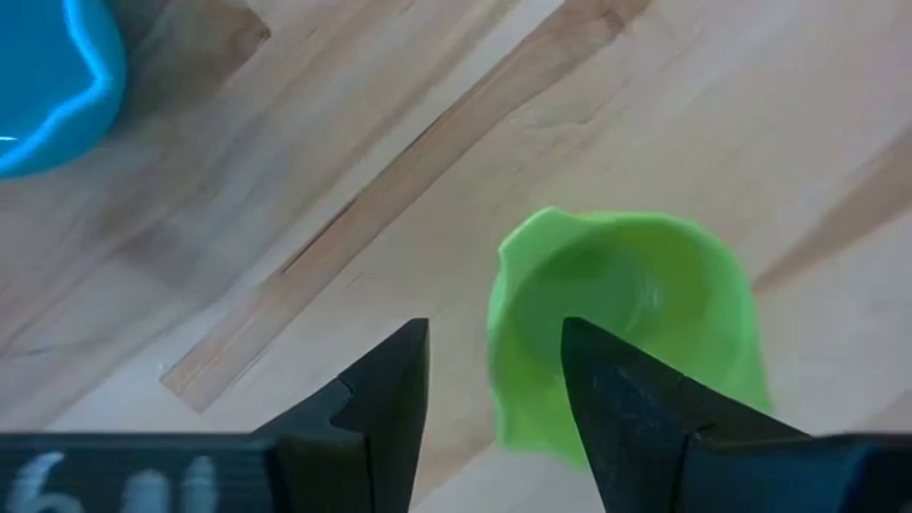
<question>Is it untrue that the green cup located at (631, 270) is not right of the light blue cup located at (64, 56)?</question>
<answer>Yes.</answer>
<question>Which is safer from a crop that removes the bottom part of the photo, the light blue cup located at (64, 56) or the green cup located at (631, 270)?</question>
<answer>The light blue cup.</answer>
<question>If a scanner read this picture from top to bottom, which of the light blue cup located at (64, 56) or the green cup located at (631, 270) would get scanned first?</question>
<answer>The light blue cup.</answer>
